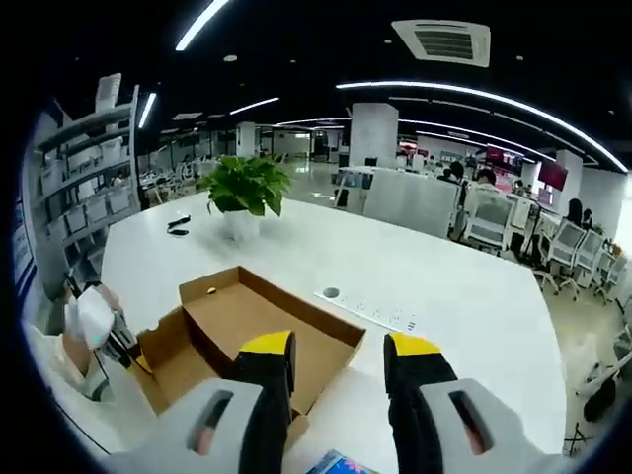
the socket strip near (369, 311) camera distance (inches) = 18.2
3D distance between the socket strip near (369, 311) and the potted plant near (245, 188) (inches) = 21.5
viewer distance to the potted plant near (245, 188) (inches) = 25.4
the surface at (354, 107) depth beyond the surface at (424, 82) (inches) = 91.6
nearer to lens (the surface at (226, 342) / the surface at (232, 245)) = surface at (226, 342)
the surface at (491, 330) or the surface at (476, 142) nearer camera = surface at (491, 330)
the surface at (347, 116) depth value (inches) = 196.2
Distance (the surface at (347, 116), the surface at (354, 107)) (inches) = 13.0
